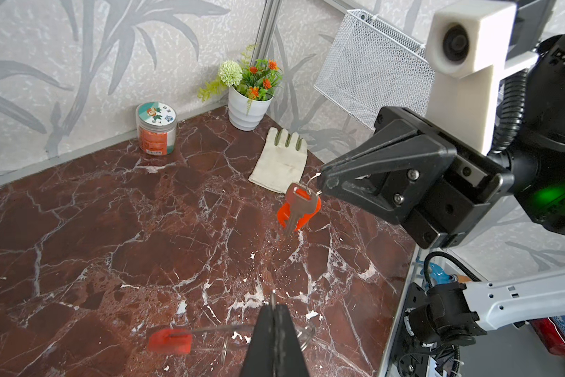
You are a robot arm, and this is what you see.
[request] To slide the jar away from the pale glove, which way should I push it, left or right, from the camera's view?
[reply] left
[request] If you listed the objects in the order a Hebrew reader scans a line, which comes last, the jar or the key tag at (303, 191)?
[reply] the jar
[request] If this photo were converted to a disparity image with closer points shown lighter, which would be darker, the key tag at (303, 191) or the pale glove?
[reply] the pale glove
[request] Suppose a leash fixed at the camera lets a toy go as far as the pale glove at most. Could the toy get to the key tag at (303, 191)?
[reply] yes
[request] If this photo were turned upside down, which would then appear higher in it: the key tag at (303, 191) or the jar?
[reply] the key tag
